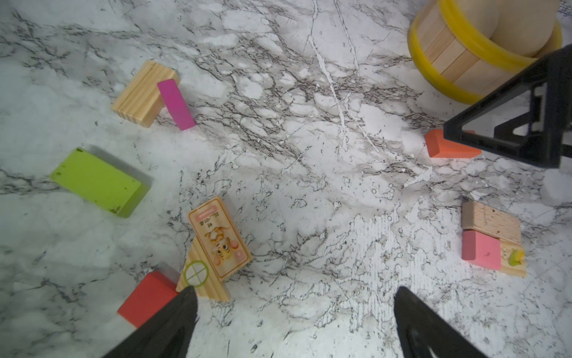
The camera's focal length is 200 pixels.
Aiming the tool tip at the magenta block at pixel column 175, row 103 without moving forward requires 0.10 m to the left and 0.07 m up.
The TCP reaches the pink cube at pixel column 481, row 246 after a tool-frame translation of 0.19 m to the right, 0.06 m down and 0.09 m forward.
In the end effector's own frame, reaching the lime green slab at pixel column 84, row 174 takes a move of 0.17 m to the left, 0.02 m up and 0.09 m forward.
